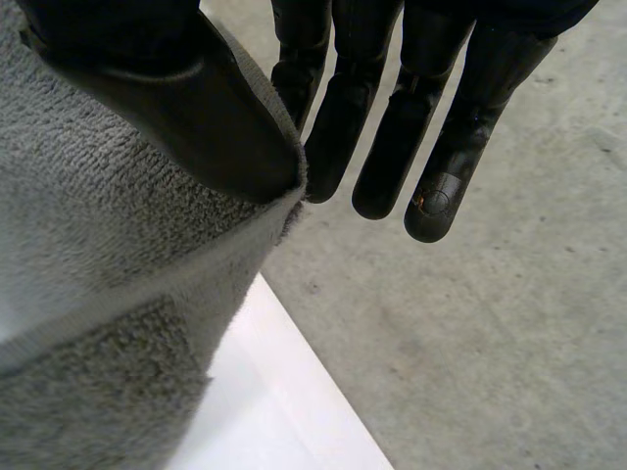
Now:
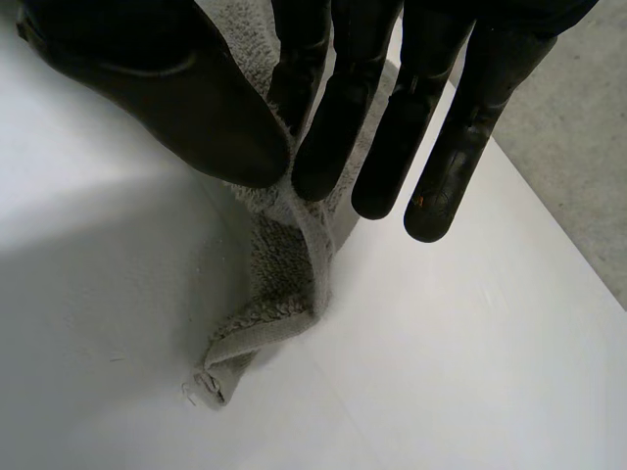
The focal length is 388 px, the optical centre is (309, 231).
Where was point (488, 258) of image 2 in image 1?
out of view
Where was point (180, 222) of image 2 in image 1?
out of view
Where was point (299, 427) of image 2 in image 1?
out of view
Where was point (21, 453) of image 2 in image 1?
out of view
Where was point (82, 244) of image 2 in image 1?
out of view
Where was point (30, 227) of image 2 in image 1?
out of view
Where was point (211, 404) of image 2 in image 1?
out of view
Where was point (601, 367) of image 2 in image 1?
out of view
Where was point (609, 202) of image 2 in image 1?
[381, 388]
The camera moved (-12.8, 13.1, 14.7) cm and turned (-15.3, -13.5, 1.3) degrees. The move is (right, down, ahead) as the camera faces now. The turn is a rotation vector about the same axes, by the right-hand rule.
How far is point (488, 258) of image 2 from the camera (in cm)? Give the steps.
In image 1: out of view, so can't triangulate
Depth ≈ 33.0 cm
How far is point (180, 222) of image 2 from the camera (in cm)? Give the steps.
In image 1: out of view, so can't triangulate
Depth ≈ 15.5 cm
